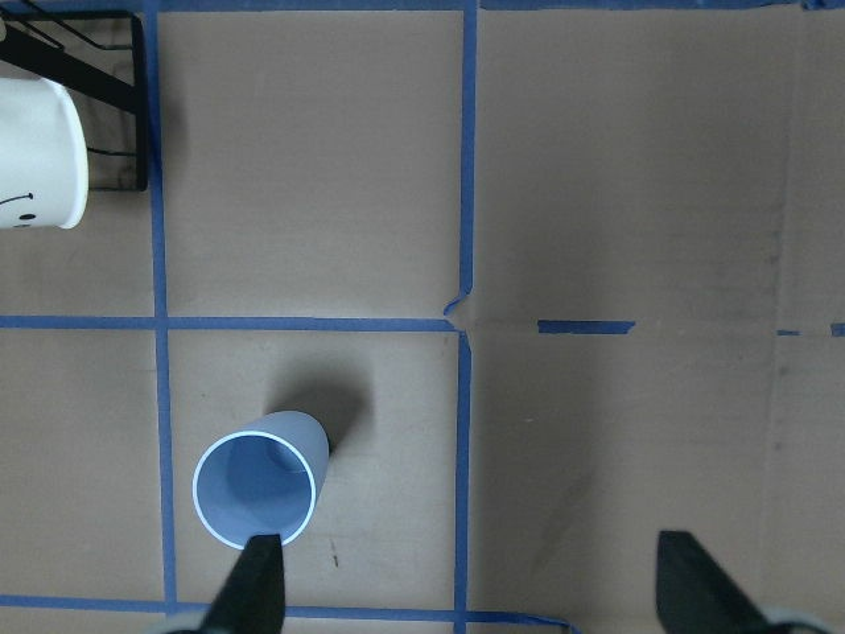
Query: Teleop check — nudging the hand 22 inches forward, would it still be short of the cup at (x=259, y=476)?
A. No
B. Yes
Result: A. No
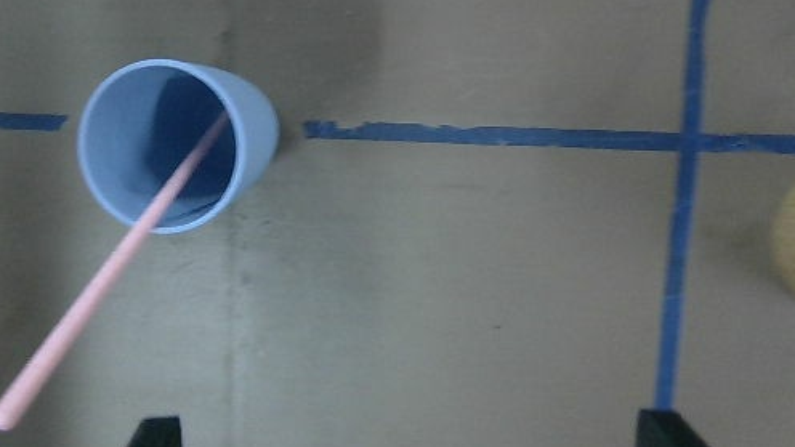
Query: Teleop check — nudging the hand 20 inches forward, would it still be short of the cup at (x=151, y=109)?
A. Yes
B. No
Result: B. No
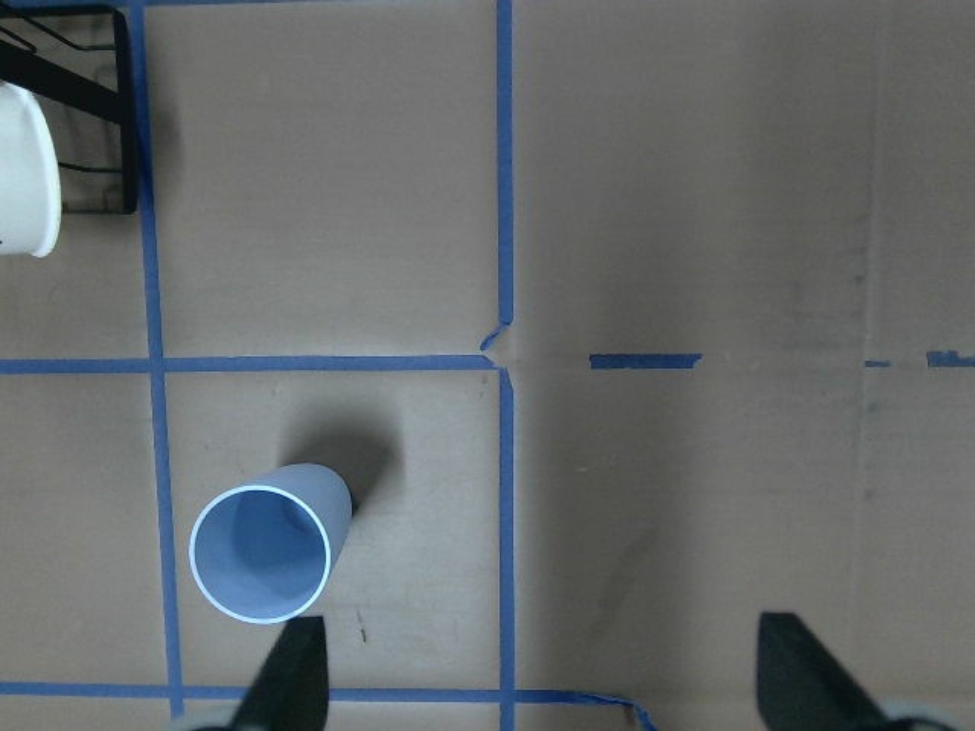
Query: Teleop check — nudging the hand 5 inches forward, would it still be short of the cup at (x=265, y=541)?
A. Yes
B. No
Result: A. Yes
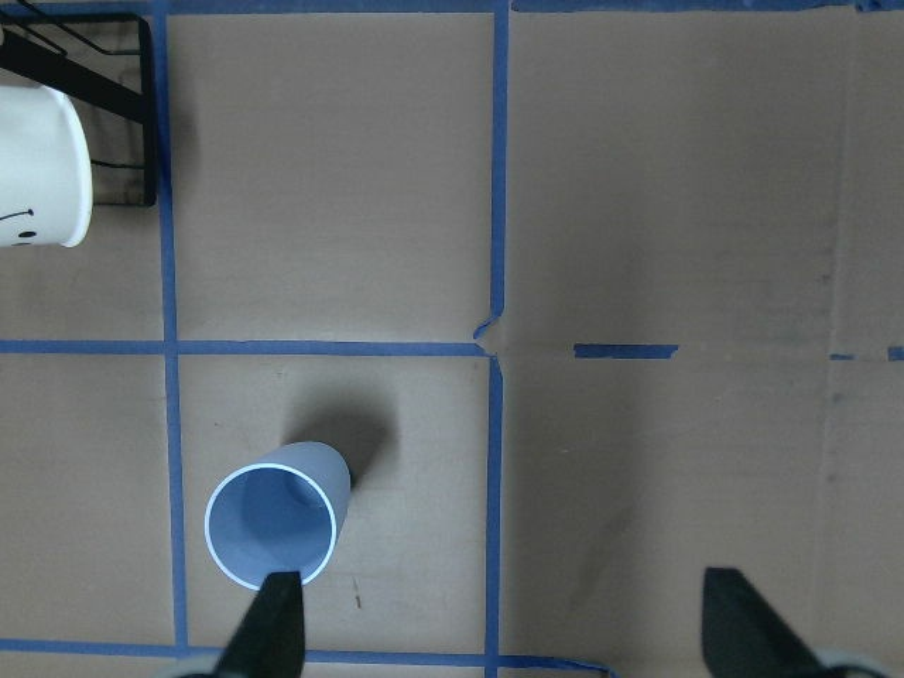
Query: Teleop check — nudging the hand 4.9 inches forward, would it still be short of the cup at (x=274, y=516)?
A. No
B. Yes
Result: B. Yes
